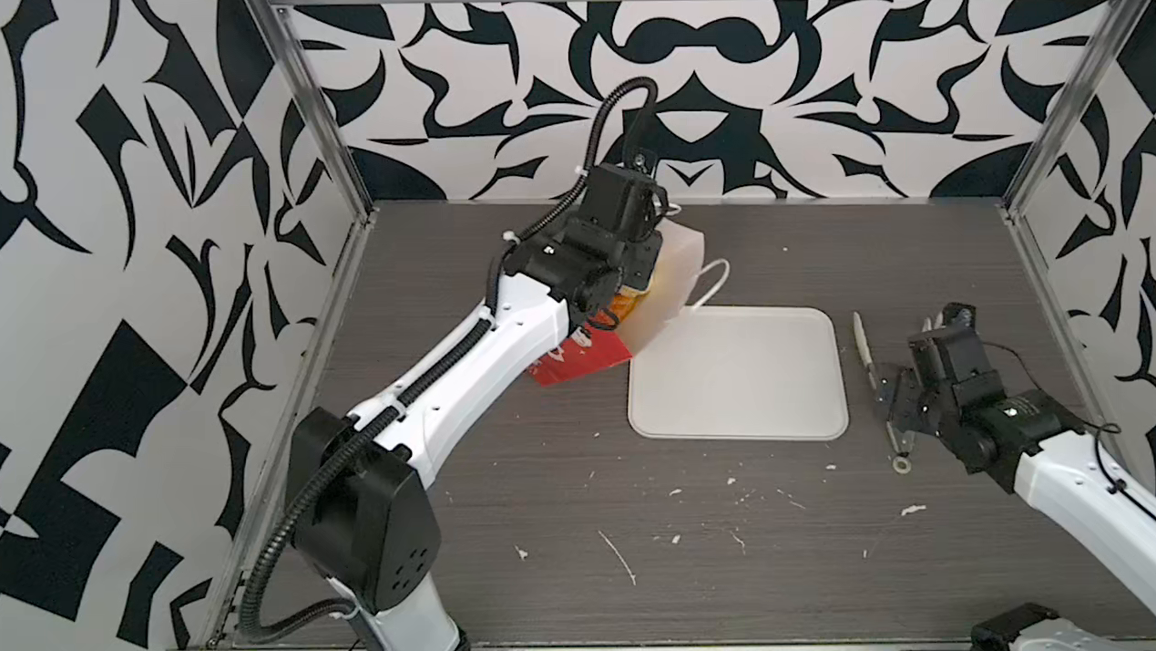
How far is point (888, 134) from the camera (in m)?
1.187
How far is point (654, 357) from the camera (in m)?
1.011
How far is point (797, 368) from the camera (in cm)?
101.7
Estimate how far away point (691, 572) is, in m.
0.837
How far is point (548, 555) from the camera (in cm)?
85.4
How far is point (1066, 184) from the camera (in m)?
1.141
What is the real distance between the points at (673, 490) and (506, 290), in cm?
44.7
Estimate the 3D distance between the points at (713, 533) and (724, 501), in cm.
4.5
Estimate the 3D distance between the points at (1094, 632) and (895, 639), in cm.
23.0
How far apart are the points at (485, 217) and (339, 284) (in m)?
0.271
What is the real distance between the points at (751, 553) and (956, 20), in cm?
80.3
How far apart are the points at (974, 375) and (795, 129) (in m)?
0.633
